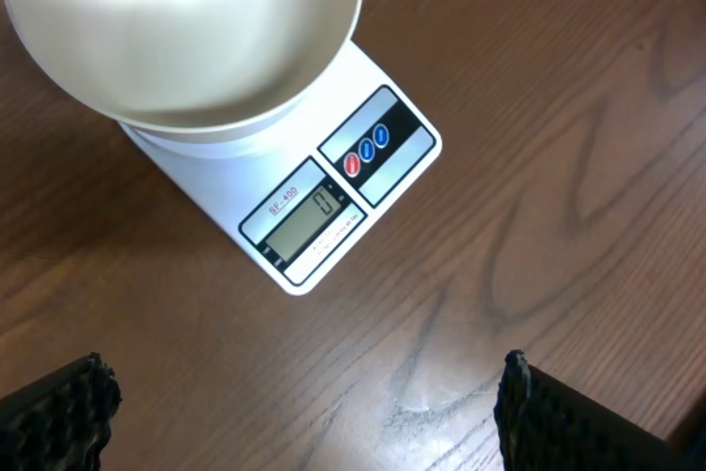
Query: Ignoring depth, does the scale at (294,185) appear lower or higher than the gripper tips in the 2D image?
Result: higher
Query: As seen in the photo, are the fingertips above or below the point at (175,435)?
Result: above
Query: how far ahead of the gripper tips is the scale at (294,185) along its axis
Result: 19.0 centimetres
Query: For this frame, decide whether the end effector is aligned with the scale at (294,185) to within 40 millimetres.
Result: yes
